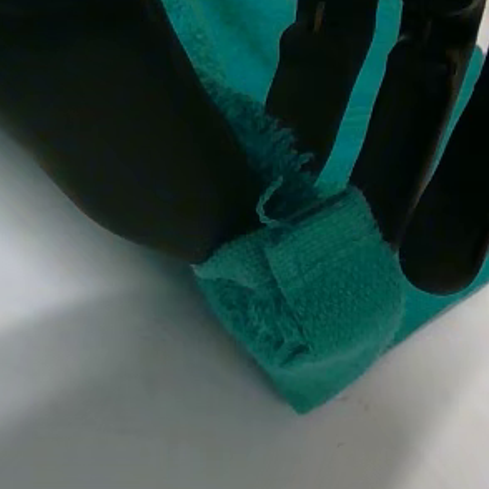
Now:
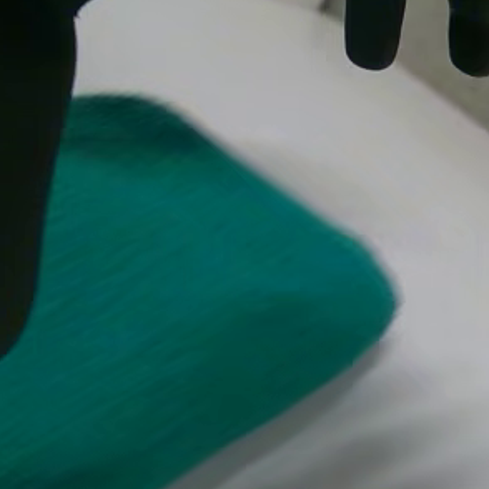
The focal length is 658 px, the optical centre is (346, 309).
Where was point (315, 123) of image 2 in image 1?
out of view
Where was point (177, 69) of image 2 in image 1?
out of view
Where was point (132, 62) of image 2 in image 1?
out of view
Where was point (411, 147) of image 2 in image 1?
out of view
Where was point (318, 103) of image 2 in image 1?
out of view
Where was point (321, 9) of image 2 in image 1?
out of view
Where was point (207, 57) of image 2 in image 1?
out of view
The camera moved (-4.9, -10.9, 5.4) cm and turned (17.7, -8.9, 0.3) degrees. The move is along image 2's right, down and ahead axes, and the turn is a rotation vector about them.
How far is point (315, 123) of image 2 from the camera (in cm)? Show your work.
Same point in image 1: out of view, so can't triangulate
Estimated depth ≈ 55.5 cm
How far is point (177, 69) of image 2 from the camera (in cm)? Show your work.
Same point in image 1: out of view, so can't triangulate
Estimated depth ≈ 52.1 cm
